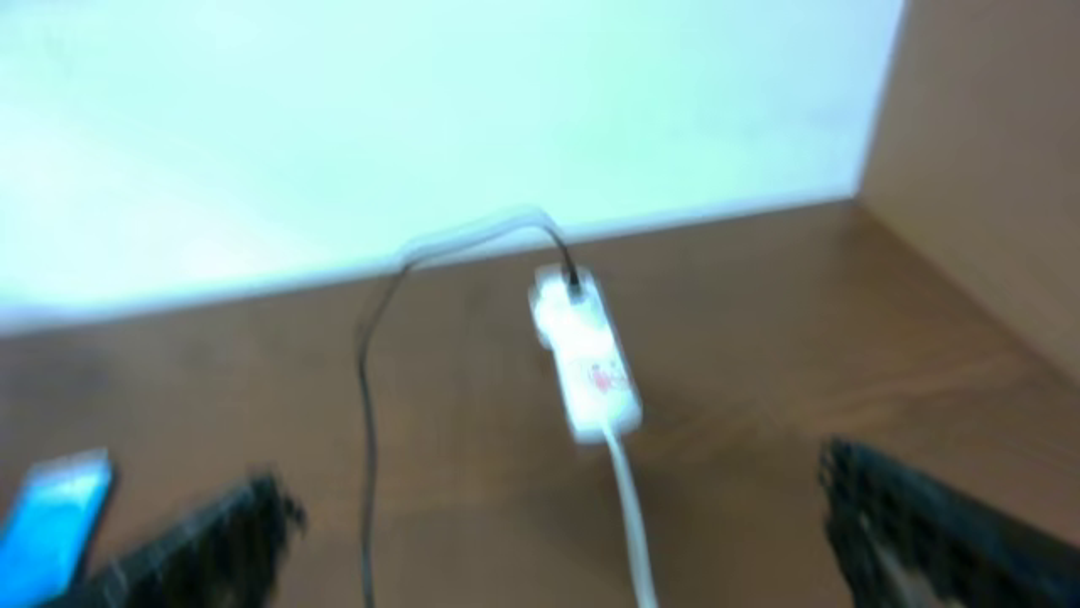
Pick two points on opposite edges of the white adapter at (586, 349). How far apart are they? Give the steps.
Real size: about 7.0 cm
Edges: (555, 360), (617, 339)
Size in the image = sqrt((617 - 555)^2 + (360 - 339)^2) = 65 px
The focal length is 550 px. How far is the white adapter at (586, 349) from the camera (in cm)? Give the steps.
Depth = focal length * real size / size in the image = 550 * 7.0 / 65 = 59.2 cm
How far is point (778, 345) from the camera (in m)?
0.568
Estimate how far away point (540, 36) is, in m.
0.567
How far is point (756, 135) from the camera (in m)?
0.681
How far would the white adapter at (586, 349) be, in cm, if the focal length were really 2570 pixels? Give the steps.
Depth = focal length * real size / size in the image = 2570 * 7.0 / 65 = 276.8 cm
